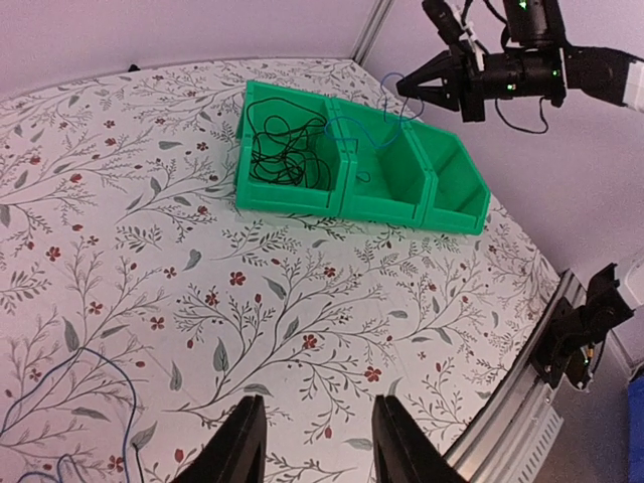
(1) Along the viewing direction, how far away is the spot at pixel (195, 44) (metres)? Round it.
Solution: 0.55 metres
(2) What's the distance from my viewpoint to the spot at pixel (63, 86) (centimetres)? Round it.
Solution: 41 centimetres
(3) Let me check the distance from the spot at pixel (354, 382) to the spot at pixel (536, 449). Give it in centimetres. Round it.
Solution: 28 centimetres
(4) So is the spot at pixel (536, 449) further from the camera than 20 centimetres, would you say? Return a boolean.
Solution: true
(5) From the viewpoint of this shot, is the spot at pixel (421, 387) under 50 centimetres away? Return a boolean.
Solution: true
